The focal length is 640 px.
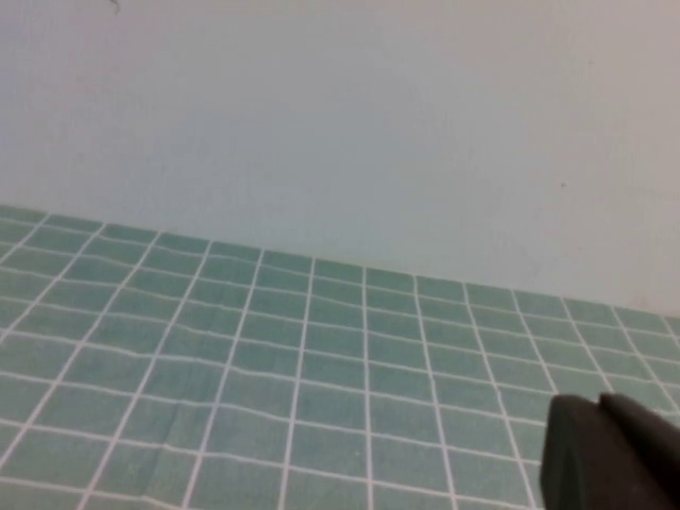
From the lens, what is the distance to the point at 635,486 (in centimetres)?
8.1

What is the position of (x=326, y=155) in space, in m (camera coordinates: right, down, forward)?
(-0.004, -0.094, 0.565)

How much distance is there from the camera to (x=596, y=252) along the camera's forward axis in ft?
1.985

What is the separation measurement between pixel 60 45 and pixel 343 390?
0.361m

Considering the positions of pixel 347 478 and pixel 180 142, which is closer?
pixel 347 478

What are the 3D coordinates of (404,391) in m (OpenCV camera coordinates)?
(0.051, 0.090, 0.447)

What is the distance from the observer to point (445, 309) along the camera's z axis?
567 millimetres

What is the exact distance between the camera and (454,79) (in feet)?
1.742

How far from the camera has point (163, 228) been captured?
0.601 meters

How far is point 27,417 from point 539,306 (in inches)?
17.37

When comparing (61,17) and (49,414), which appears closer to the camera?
(49,414)

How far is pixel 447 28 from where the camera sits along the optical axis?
20.15 inches

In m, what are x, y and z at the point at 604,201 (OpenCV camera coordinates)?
(0.245, -0.055, 0.581)

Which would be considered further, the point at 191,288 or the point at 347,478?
the point at 191,288

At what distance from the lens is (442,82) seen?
1.746 ft

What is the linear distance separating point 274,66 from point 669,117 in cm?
33.4

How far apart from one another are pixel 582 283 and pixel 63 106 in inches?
19.62

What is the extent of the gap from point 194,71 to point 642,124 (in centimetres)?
37.8

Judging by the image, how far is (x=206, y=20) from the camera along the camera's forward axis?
0.512m

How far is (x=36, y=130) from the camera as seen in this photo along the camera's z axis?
0.561 metres

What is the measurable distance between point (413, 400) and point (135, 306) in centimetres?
21.5
